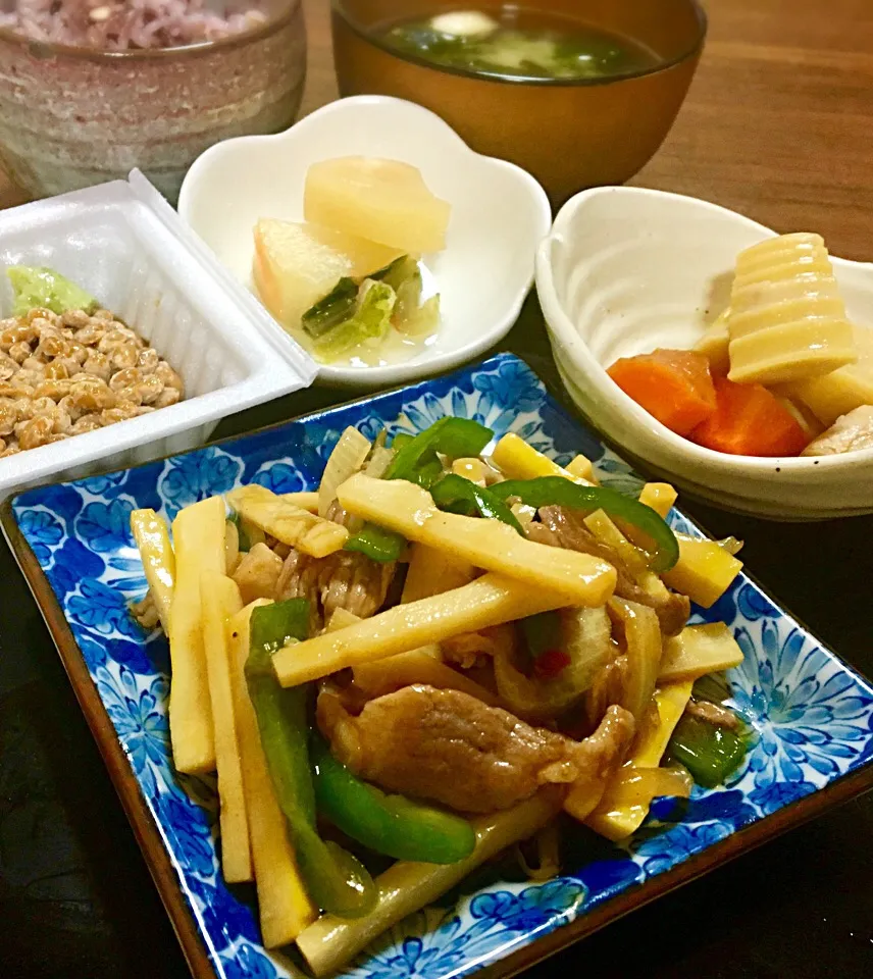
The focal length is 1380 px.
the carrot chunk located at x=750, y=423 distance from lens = 35.9 centimeters
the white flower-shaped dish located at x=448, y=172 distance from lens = 46.7 centimeters
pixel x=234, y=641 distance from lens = 28.7 centimeters
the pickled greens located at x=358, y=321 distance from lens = 40.7 centimeters
